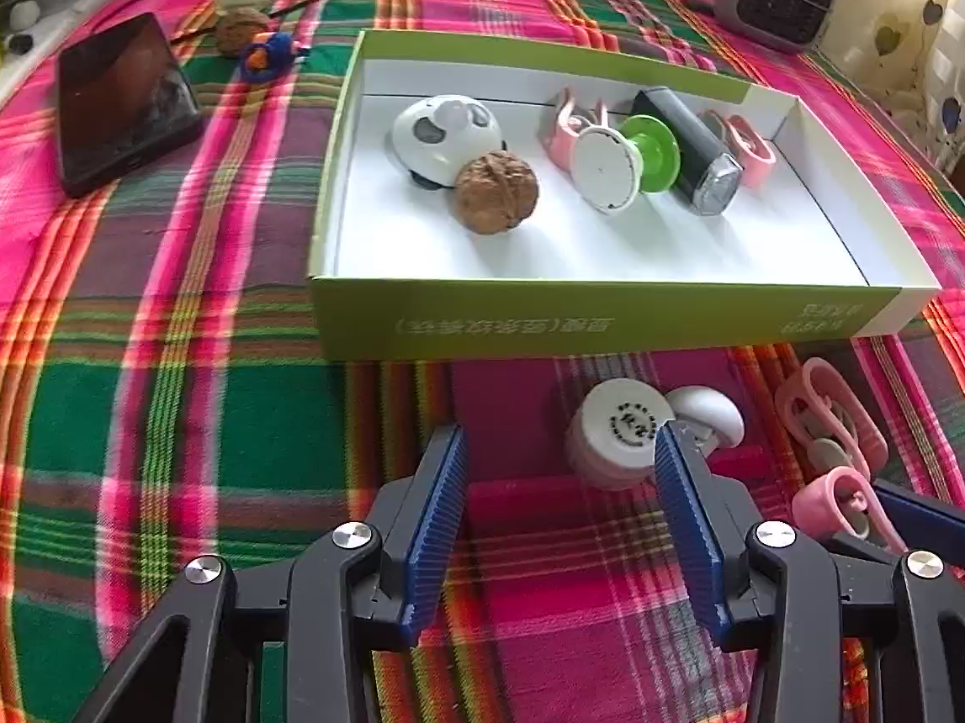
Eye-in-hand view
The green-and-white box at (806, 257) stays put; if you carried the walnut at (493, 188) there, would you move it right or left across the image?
right
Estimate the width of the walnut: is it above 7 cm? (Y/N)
N
